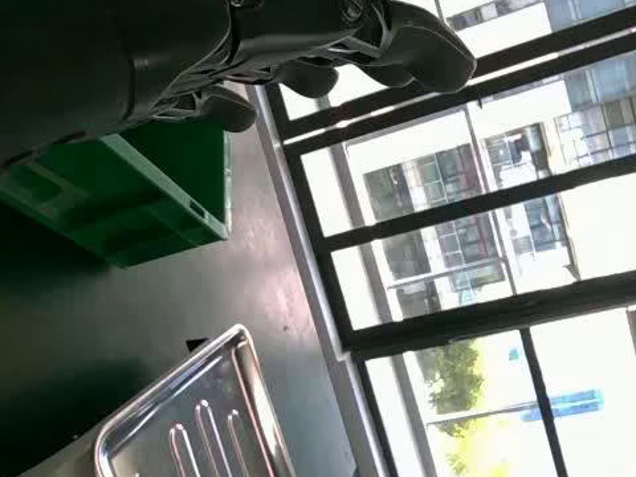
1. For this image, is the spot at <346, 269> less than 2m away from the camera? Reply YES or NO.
NO
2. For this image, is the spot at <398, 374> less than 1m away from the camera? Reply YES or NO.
NO
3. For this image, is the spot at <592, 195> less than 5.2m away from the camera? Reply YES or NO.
YES
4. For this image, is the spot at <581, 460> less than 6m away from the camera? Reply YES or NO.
YES
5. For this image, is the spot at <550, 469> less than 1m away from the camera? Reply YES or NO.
NO
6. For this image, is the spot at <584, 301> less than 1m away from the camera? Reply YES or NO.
NO
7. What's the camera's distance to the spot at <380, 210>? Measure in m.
3.20
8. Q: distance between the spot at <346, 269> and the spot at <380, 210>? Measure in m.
0.40
